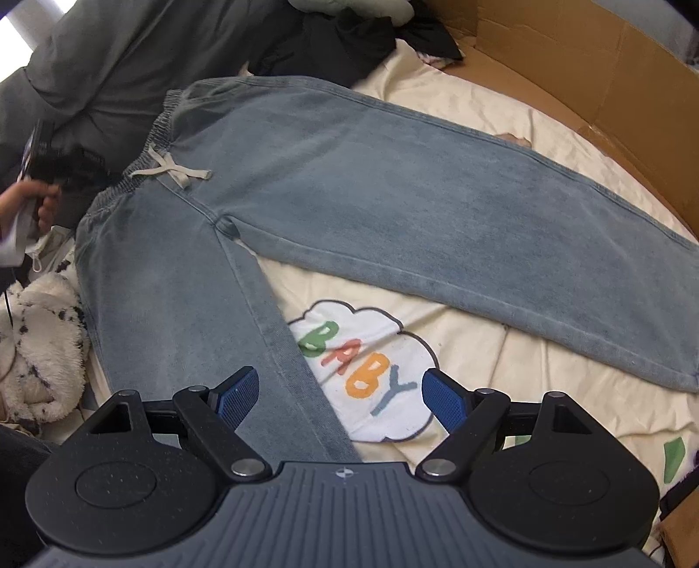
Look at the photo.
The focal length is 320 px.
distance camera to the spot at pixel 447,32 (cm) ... 46.8
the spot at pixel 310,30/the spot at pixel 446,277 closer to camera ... spot at pixel 446,277
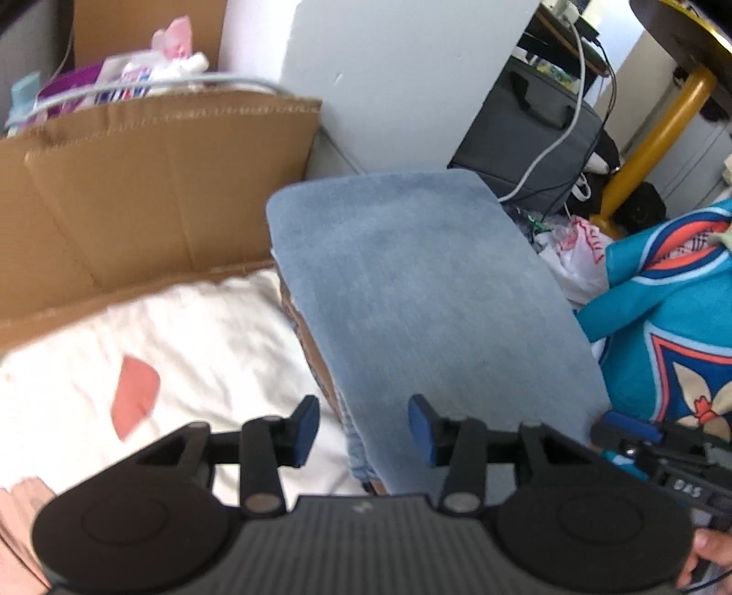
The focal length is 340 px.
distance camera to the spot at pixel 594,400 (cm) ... 21.6
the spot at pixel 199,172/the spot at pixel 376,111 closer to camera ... spot at pixel 199,172
